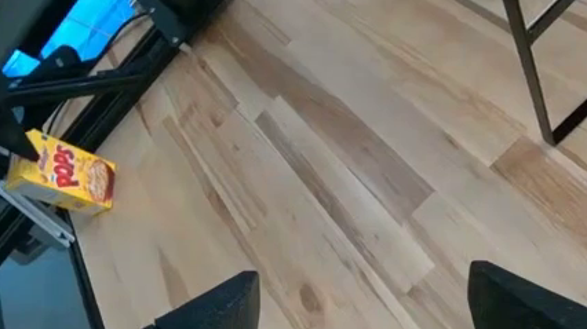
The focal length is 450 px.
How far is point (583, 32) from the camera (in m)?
0.370
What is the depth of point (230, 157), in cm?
54.0
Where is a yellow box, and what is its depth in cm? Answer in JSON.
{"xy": [68, 181], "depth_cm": 58.5}
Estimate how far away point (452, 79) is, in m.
0.419
